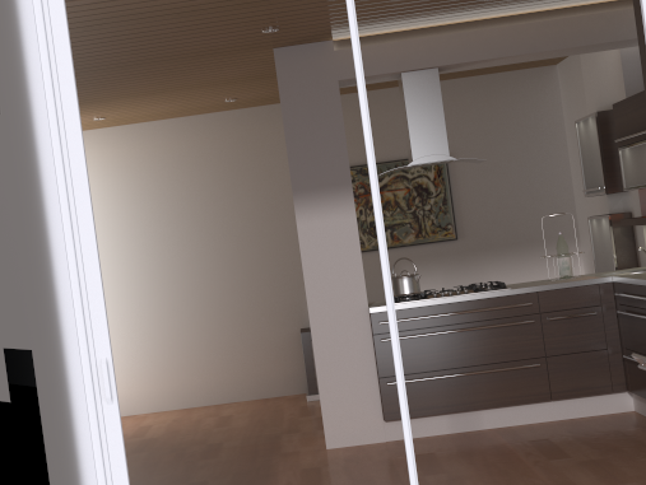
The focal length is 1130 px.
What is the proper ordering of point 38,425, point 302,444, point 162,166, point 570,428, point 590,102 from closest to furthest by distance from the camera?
point 38,425 → point 570,428 → point 302,444 → point 590,102 → point 162,166

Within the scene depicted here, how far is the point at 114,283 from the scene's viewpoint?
10445mm

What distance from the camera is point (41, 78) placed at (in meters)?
4.08

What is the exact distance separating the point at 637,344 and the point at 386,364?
157 centimetres

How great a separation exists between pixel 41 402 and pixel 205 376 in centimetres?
642

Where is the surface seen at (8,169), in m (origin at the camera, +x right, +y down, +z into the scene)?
(-1.15, -0.27, 4.07)

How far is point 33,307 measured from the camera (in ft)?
13.4

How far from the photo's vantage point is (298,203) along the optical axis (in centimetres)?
755

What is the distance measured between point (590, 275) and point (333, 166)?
6.38 feet

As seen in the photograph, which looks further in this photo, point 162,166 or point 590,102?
point 162,166

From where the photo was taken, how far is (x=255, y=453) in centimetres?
770

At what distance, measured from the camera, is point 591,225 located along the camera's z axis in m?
8.84

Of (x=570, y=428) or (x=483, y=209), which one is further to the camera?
(x=483, y=209)

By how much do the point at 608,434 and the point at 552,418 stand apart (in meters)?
0.68

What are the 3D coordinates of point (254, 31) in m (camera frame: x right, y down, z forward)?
(-0.42, -1.28, 6.85)

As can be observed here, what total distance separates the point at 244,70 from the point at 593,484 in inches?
159

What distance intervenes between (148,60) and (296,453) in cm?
277

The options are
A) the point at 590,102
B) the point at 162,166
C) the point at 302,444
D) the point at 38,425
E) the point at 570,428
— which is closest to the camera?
the point at 38,425

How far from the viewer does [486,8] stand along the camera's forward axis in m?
7.21

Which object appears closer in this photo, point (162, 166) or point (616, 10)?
point (616, 10)

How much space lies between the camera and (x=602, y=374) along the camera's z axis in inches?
296

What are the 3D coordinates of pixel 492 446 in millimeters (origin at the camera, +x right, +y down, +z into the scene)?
(1034, 1250, 6999)

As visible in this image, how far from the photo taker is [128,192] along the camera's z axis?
10.4 m
